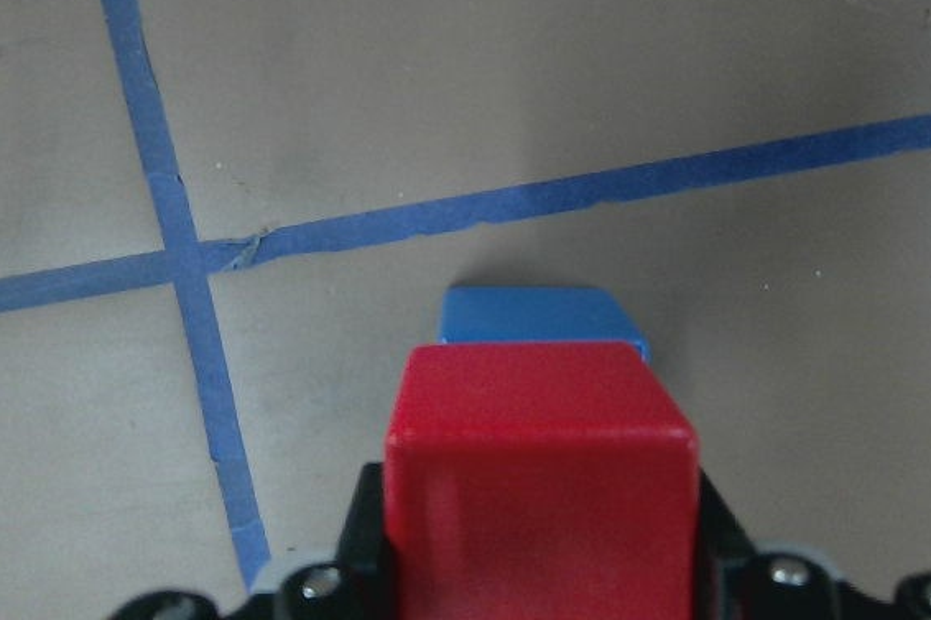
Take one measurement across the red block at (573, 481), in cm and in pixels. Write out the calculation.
Actual span ≈ 4.9 cm
Endpoints: (385, 481), (696, 481)
Span in the image = 696 - 385 = 311 px
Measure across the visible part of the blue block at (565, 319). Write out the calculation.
Actual span ≈ 5.0 cm
Endpoints: (443, 309), (635, 326)
Span in the image = √((635 - 443)² + (326 - 309)²) = 193 px
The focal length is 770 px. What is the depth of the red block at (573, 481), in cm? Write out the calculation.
Distance from the camera = focal length · actual span / span in the image = 770 · 4.9 / 311 = 12.1 cm
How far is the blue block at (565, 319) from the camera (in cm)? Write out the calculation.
Distance from the camera = focal length · actual span / span in the image = 770 · 5.0 / 193 = 19.9 cm
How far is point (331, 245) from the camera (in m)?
0.22
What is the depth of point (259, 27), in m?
0.21
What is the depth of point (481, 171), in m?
0.22
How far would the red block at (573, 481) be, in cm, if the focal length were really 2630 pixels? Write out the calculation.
Distance from the camera = focal length · actual span / span in the image = 2630 · 4.9 / 311 = 41.4 cm
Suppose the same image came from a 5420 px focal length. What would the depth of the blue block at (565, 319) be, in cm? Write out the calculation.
Distance from the camera = focal length · actual span / span in the image = 5420 · 5.0 / 193 = 140.4 cm
